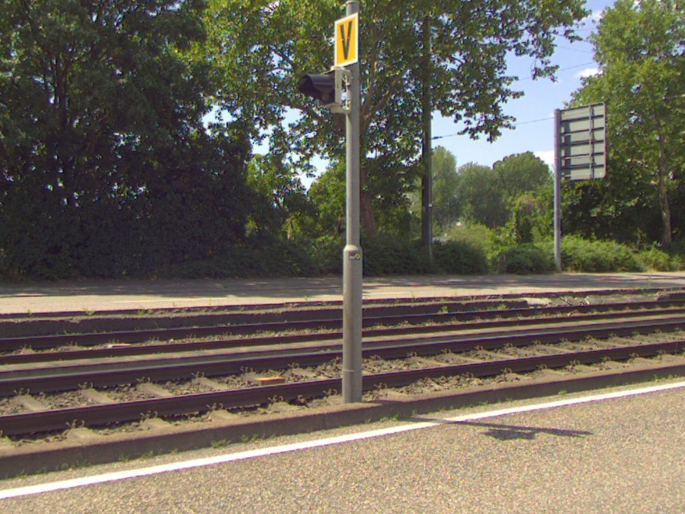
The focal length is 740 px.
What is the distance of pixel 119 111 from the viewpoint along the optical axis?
2003 centimetres

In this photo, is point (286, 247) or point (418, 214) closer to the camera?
point (286, 247)

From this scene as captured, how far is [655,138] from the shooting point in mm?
48694

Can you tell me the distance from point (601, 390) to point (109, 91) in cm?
1465

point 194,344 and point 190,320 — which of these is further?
point 190,320

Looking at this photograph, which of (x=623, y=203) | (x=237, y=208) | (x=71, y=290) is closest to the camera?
(x=71, y=290)

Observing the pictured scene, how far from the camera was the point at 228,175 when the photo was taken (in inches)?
1064

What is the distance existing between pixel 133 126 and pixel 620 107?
1390 inches

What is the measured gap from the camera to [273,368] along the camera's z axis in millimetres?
8942

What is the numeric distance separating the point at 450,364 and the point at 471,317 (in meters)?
5.80

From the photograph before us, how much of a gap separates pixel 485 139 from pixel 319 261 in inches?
292

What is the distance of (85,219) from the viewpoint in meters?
22.4

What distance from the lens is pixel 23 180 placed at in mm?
21027

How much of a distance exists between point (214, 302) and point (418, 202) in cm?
1882

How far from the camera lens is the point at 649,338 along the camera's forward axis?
13415mm

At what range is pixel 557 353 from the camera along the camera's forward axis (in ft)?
37.7

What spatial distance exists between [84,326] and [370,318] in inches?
215

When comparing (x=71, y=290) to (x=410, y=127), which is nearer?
(x=71, y=290)

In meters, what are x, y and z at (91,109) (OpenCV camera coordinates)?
(-7.12, -4.01, 20.06)

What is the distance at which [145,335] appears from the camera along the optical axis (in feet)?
36.6

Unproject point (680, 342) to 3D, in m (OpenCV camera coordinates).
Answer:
(4.88, 1.20, 11.97)

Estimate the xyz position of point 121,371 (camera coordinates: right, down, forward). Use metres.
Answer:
(-2.55, 1.27, 8.28)

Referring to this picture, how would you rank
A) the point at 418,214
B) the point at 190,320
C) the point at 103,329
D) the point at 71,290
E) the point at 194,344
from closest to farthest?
1. the point at 194,344
2. the point at 103,329
3. the point at 190,320
4. the point at 71,290
5. the point at 418,214
